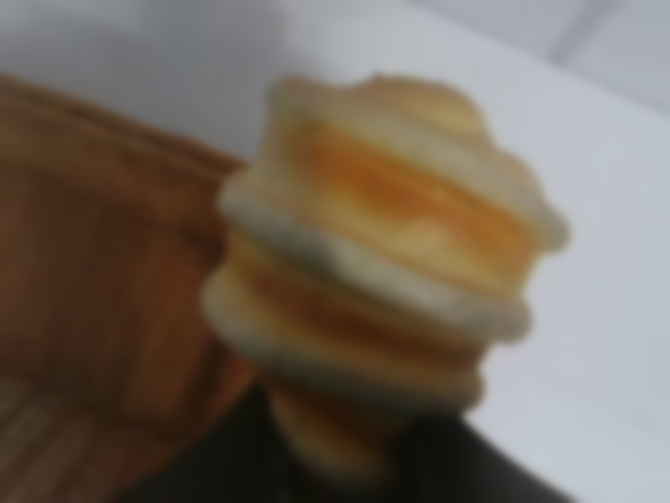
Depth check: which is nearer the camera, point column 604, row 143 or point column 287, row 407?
Point column 287, row 407.
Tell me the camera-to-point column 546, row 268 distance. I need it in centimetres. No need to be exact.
35 centimeters.
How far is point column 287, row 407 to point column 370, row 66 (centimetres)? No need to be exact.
32 centimeters.
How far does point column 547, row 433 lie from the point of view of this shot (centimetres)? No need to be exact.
33 centimeters.
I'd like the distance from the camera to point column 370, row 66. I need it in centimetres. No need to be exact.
37 centimeters.
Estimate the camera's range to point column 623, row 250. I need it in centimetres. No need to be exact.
36 centimeters.
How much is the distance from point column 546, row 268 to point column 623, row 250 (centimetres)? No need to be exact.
6 centimeters.
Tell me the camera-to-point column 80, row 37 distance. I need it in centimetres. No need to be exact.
34 centimeters.
